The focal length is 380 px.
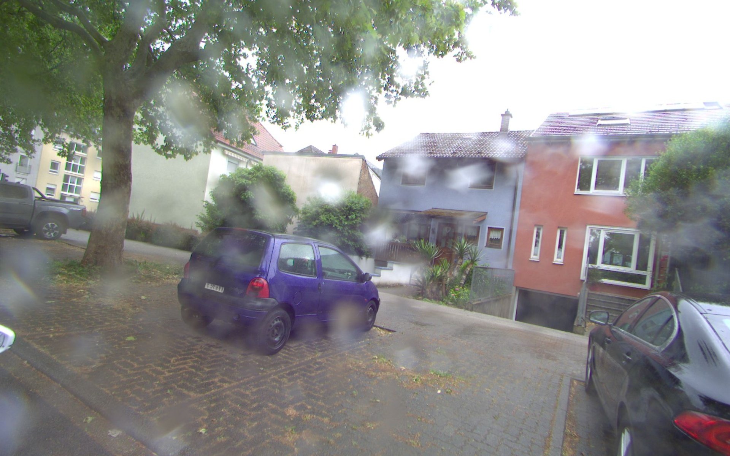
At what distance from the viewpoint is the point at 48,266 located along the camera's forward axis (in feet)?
24.5

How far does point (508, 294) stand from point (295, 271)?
1216 centimetres

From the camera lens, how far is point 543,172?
51.7 ft

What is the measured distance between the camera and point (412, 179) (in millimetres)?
19191

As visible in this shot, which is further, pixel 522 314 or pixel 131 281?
pixel 522 314

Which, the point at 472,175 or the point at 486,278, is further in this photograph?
the point at 472,175

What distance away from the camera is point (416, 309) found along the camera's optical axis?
9.24m

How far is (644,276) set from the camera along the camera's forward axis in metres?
13.6

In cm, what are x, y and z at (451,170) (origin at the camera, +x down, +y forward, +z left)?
(-311, 1782, -401)

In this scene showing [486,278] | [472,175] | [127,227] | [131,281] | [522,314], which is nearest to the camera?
[131,281]

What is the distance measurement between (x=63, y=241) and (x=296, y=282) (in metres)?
13.8

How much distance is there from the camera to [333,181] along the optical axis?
21.8 metres

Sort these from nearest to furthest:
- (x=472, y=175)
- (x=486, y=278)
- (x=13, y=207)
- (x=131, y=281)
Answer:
(x=131, y=281) → (x=486, y=278) → (x=13, y=207) → (x=472, y=175)

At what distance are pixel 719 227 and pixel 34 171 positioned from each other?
57218 mm

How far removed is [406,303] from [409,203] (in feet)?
30.9

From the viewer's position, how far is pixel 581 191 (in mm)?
15036

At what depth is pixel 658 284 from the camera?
13392 mm

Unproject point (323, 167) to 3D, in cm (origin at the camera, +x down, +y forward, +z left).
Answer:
(-405, 2220, 254)

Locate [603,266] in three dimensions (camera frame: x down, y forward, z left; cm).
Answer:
(102, 1425, -902)

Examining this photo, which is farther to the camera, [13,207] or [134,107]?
[13,207]

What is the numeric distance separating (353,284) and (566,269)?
12135 mm

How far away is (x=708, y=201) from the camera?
8.34 meters

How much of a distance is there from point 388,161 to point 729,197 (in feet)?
44.8
